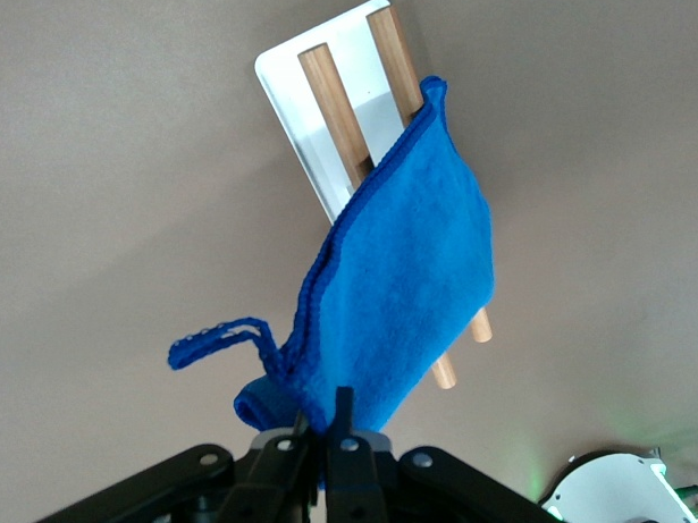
Prompt: How far is the rods @ (329, 100) from me, looking through this camera?
1. 392 mm 2. 209 mm
Response: 2

Prompt: Estimate the distance that separates the tray @ (287, 100) and the spot at (489, 389).
1. 383 mm 2. 839 mm
Response: 1

Prompt: Between the towel @ (409, 280) and the tray @ (287, 100), which is nearer the lens?
1. the towel 2. the tray
Response: 1

Prompt: Now find how far the rods @ (329, 100) is from the spot at (166, 209).
1. 922 mm 2. 431 mm 3. 1975 mm 4. 201 mm
Response: 4

